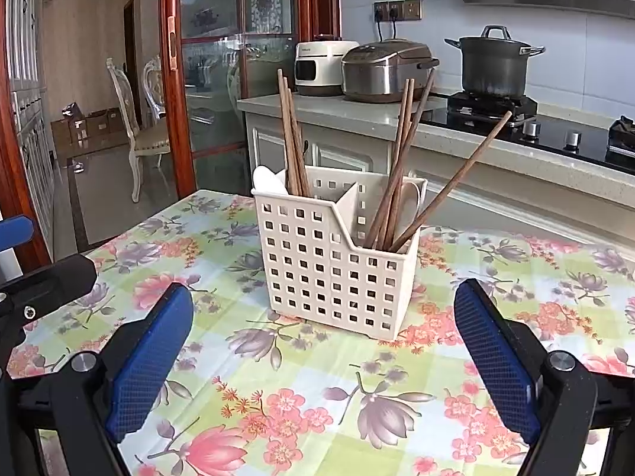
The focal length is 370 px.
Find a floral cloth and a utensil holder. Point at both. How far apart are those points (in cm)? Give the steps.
Floral cloth: pixel (291, 442), depth ≈ 23.8 cm
Utensil holder: pixel (321, 274), depth ≈ 34.0 cm
Gap across the image ≈ 12.1 cm
Depth gap = 34.0 − 23.8 = 10.2 cm
Distance = √(gap across the image² + depth gap²) = √(12.1² + 10.2²) = 15.8 cm
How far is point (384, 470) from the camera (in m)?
0.21
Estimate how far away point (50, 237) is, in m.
1.83
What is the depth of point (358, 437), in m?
0.24
